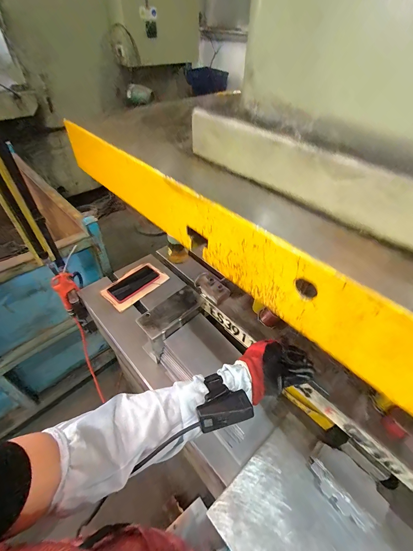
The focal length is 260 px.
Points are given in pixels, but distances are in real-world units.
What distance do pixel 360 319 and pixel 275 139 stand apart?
0.636ft

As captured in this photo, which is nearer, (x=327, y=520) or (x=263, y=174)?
(x=263, y=174)

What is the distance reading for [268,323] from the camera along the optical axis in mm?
593

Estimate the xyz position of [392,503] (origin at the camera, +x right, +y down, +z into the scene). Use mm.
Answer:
(352, 433, 488)

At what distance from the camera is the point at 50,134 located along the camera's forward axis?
2.215 m

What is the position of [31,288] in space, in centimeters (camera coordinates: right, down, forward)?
(-71.3, 5.4, 105.0)

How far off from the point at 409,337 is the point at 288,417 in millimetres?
503

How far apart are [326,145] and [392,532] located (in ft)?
2.167

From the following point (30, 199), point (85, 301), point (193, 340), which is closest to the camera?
point (193, 340)

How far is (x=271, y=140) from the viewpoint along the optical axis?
0.891 feet

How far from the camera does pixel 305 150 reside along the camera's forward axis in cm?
24.8

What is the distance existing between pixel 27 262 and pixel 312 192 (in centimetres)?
97.5

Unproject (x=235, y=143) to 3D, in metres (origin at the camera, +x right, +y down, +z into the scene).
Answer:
(0.034, -0.155, 0.301)

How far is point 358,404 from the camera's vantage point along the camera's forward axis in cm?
49.4

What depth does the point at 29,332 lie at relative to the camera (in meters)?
1.126

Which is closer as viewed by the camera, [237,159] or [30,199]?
[237,159]

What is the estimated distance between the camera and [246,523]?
1.516 ft

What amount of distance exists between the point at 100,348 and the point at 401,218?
1.640 meters

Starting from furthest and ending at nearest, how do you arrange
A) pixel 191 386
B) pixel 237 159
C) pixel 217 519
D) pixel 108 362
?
pixel 108 362
pixel 217 519
pixel 191 386
pixel 237 159

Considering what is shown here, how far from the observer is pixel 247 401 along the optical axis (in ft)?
1.114

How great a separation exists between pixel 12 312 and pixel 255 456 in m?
1.054

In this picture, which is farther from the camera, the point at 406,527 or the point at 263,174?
the point at 406,527

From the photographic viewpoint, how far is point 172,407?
35.2 centimetres
